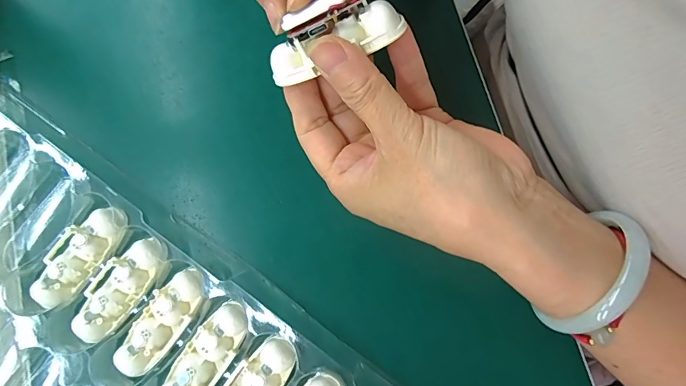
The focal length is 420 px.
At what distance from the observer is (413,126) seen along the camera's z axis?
17.5 centimetres

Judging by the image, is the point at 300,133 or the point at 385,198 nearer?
the point at 385,198

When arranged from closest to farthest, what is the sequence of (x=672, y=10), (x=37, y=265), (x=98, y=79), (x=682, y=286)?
(x=672, y=10) < (x=682, y=286) < (x=37, y=265) < (x=98, y=79)

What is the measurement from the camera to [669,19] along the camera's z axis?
15.6cm

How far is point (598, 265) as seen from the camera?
177 mm

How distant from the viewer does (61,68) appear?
0.905 feet

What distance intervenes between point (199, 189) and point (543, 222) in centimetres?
18.9

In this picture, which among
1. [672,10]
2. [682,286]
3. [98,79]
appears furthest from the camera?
[98,79]

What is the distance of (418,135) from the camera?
0.569 feet

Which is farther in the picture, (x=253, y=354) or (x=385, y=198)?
(x=253, y=354)

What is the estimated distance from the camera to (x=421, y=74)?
0.203m

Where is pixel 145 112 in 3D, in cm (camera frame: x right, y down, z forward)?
(-12.7, -5.2, 27.2)

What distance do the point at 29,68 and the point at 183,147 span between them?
118 mm

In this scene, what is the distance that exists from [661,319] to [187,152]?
262 millimetres

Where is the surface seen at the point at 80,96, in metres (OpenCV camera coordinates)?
(-0.169, -0.063, 0.274)

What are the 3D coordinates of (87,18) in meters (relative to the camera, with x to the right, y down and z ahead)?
(-0.170, -0.117, 0.283)

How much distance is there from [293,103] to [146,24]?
0.141 m

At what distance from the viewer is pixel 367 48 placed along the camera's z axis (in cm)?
18.3

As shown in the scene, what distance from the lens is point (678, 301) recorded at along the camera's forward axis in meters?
0.191

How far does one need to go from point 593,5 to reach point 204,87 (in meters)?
0.215

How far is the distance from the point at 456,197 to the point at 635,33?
97 mm

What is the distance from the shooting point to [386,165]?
182 mm

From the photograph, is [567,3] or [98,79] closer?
[567,3]
